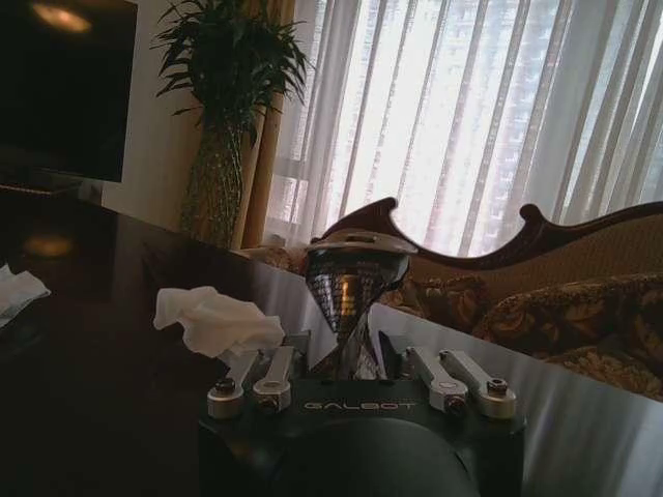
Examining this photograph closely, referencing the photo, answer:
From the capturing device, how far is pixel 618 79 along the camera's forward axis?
176.2 cm

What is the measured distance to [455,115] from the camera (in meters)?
2.12

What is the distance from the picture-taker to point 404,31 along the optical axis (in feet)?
7.30

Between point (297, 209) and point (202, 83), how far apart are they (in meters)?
1.01

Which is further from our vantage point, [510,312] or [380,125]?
[380,125]

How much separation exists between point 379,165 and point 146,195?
152.2cm

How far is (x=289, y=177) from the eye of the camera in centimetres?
273.6

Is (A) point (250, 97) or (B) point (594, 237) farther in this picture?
(A) point (250, 97)

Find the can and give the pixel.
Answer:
(352, 271)

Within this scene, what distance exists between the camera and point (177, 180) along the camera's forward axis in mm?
2811

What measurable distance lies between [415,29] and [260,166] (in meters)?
1.24

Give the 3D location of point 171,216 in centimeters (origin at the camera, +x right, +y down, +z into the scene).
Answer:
(-109.7, -24.0, 284.6)

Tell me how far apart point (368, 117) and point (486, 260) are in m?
1.24

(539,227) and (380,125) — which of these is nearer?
(539,227)

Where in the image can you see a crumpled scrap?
(219, 320)

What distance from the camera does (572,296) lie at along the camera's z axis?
1172 millimetres

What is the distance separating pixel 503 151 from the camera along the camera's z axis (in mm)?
2006

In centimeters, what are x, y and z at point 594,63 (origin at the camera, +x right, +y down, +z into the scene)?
(119.6, -84.2, 180.3)

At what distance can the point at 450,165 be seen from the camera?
7.029 ft
